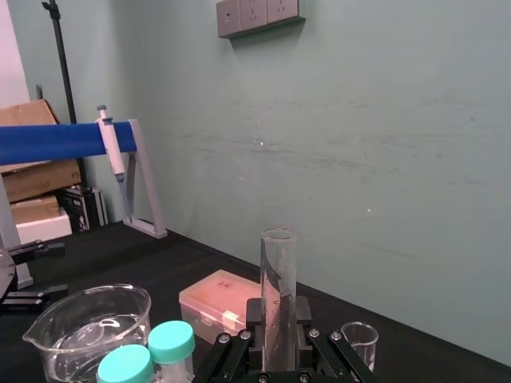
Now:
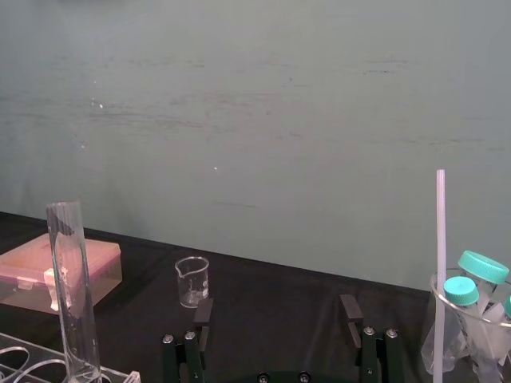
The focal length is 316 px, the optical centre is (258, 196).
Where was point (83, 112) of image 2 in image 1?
[246, 149]
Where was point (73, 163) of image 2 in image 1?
[232, 192]
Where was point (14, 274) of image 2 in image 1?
[198, 308]
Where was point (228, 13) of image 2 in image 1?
[399, 51]
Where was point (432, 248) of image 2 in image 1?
out of view
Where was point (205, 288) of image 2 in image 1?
[372, 362]
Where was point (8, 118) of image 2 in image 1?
[188, 151]
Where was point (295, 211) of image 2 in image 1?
[464, 268]
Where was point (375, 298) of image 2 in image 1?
out of view
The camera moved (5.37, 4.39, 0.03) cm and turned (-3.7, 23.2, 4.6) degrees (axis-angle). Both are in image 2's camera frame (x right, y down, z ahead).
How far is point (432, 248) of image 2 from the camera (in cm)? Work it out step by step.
In image 1: out of view, so can't triangulate
Estimated depth ≈ 66.5 cm
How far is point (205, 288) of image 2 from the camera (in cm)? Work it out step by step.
In image 1: (372, 362)
Lens distortion: small
Without the rotation = (372, 362) rotated by (3.7, -23.2, -4.6) degrees = (249, 323)
Disparity in x = 249 − 205 = 44 px
Pixels from centre = 249 − 258 = -9 px
Depth = (focal length × move right − pixels from centre × move ahead) ÷ disparity = (316 × 5.37 − (-9) × 0.03) ÷ 44 = (1696.92 − (-0.27)) ÷ 44 = 1697.19 ÷ 44 = 38.6 cm
